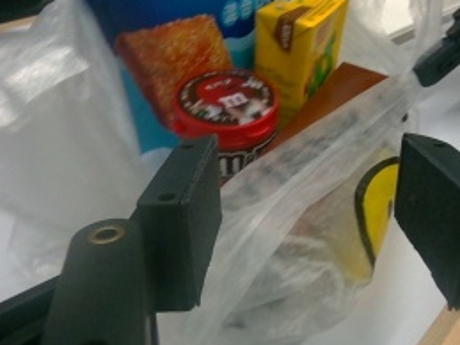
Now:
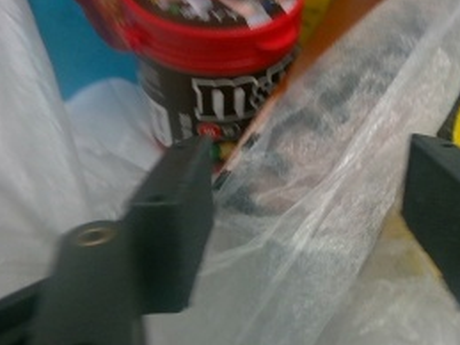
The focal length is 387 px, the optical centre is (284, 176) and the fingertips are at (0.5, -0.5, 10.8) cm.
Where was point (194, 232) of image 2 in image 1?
[204, 230]
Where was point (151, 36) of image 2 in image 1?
[186, 127]
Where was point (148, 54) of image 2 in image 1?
[184, 136]
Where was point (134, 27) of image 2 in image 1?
[178, 122]
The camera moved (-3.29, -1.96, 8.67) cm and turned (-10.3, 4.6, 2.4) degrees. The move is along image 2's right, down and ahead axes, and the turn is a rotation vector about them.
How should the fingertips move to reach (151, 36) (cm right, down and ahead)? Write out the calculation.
In image 1: (186, 127)
Lens distortion: small
Without the rotation = (186, 127) rotated by (10.3, -4.6, -2.4) degrees = (144, 57)
Shift in y = 57 − 36 = 21 px
Pixels from centre = 57 − 176 = -119 px
Depth = (focal length × move down − pixels from centre × move ahead) ÷ shift = (387 × (-1.96) − (-119) × 8.67) ÷ 21 = (-758.52 − (-1031.73)) ÷ 21 = 273.21 ÷ 21 = 13.0 cm
Right of the camera = (x − centre x) × depth ÷ focal length = (151 − 284) × 13.0 ÷ 387 = -4.5 cm
Down from the camera = (y − centre y) × depth ÷ focal length = (36 − 176) × 13.0 ÷ 387 = -4.7 cm
From the fingertips = (right, down, depth) − fingertips = (-4.5, -4.7, 13.0) − (0.5, -0.5, 10.8) = (-5.0, -4.2, 2.2) cm
Between the fingers? no
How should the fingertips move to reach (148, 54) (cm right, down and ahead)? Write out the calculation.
In image 1: (184, 136)
Lens distortion: small, but there's too little parallax to triangulate reliably
Depth by eye ≈ 12.8 cm
Right of the camera = (x − centre x) × depth ÷ focal length = (148 − 284) × 12.8 ÷ 387 = -4.5 cm
Down from the camera = (y − centre y) × depth ÷ focal length = (54 − 176) × 12.8 ÷ 387 = -4.0 cm
From the fingertips = (right, down, depth) − fingertips = (-4.5, -4.0, 12.8) − (0.5, -0.5, 10.8) = (-5.0, -3.5, 2.0) cm
Between the fingers? no
